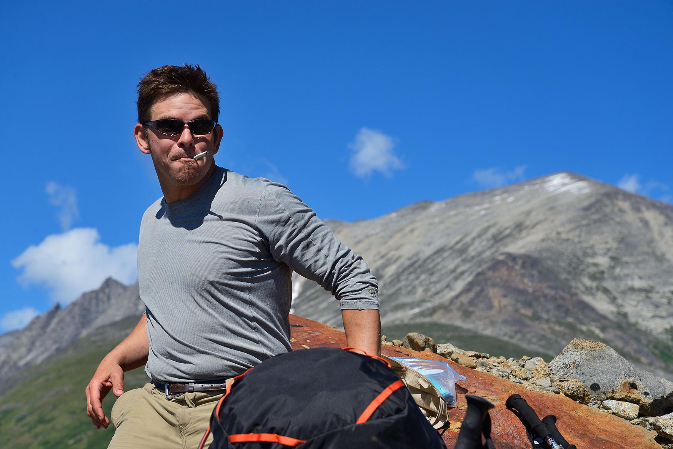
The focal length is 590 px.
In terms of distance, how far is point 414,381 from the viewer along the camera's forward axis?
3.27 metres

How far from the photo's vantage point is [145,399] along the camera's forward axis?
2732 mm

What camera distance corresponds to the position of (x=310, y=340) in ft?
17.1

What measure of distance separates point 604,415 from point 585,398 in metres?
0.65

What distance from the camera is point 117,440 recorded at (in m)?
2.53

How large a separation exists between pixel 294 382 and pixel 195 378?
3.04 feet

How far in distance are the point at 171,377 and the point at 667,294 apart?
4399 centimetres

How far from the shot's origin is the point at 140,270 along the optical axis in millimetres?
2979

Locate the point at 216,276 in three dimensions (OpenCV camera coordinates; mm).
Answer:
(-525, 227, 2596)

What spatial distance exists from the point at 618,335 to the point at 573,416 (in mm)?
33814

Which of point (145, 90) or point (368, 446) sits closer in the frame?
point (368, 446)

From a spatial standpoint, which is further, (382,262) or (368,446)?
(382,262)

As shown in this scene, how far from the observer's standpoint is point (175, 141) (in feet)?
9.31

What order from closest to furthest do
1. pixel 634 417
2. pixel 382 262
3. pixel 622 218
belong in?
pixel 634 417 < pixel 622 218 < pixel 382 262

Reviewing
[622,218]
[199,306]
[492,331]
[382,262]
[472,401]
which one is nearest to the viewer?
[472,401]

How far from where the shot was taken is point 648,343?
1345 inches

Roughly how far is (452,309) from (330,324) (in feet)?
35.6

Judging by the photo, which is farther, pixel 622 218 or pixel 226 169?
pixel 622 218

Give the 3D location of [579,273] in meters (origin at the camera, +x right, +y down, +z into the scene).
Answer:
(17.55, 3.54, 42.72)

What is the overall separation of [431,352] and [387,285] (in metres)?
55.9

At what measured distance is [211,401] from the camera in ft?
8.53

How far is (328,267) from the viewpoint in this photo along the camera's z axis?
252cm

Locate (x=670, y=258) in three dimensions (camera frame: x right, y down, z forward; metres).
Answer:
(25.60, 2.58, 45.38)
